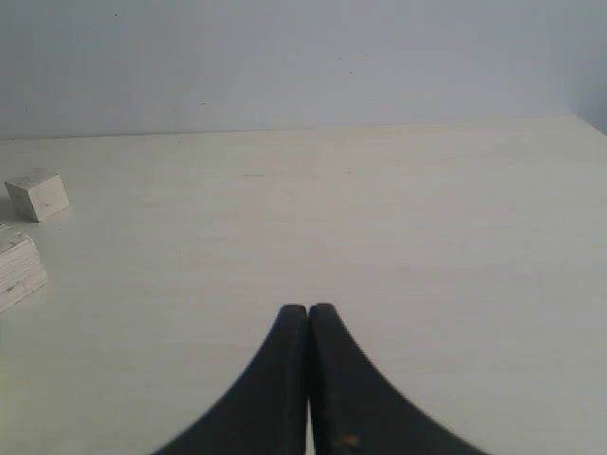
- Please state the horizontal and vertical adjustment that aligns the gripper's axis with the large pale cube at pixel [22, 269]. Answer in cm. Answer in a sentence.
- The in-plane displacement from the gripper axis to the large pale cube at pixel [22, 269] amounts to 23.0 centimetres to the left and 11.0 centimetres down.
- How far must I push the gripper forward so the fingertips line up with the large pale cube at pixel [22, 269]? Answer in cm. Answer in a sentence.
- The axial distance from the jaws to the large pale cube at pixel [22, 269] is 25.1 centimetres.
